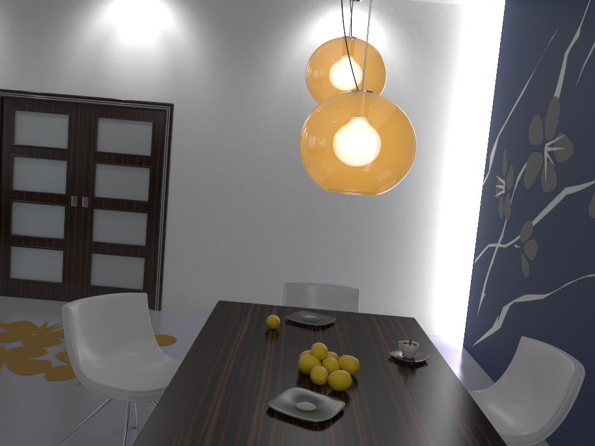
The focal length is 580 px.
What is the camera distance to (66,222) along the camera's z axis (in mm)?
5719

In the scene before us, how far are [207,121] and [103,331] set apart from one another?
118 inches

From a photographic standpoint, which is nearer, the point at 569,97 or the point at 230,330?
the point at 230,330

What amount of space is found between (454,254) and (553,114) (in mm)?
2060

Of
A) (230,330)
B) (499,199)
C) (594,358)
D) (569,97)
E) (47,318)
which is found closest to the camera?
(230,330)

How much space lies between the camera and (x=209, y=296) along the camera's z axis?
5773 millimetres

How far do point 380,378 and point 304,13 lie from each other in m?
4.13

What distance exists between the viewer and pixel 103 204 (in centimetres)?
570

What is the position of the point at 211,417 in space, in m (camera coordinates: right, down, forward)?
(-0.27, 0.62, 1.82)

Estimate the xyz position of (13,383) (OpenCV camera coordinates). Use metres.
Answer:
(-1.88, 1.06, 3.77)

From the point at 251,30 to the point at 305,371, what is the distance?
4.09 m

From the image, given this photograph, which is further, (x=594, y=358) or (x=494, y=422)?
(x=594, y=358)

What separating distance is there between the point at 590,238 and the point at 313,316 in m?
1.66

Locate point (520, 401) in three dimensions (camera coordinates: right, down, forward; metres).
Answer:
(1.11, 0.89, 2.88)

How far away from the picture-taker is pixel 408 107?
556 centimetres

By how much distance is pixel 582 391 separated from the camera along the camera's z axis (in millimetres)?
3248

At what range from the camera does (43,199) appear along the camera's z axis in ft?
18.7

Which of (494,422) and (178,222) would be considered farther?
(178,222)

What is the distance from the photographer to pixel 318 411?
1.91 metres

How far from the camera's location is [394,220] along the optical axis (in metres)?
5.68

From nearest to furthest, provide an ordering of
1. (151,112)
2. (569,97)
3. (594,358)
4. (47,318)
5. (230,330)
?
(230,330)
(594,358)
(569,97)
(47,318)
(151,112)

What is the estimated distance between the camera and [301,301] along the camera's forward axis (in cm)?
387

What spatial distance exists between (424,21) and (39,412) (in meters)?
4.58
